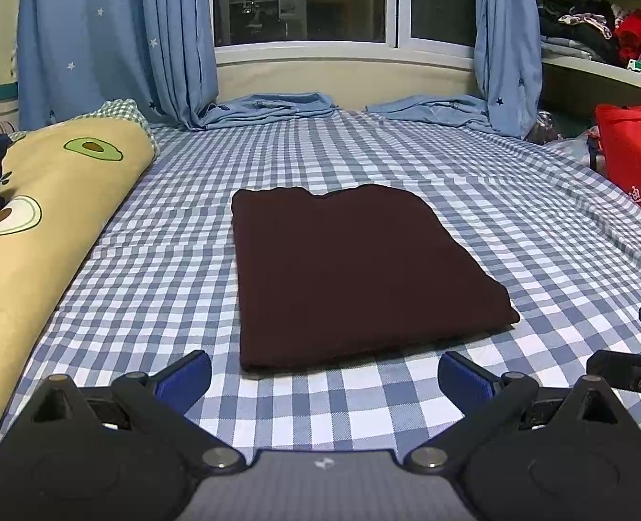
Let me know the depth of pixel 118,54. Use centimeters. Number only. 104.0
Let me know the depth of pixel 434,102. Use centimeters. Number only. 131.2
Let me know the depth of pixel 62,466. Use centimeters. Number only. 4.4
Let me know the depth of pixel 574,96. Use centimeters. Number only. 122.3
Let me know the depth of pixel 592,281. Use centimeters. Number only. 40.2
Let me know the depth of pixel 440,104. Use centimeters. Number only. 130.2
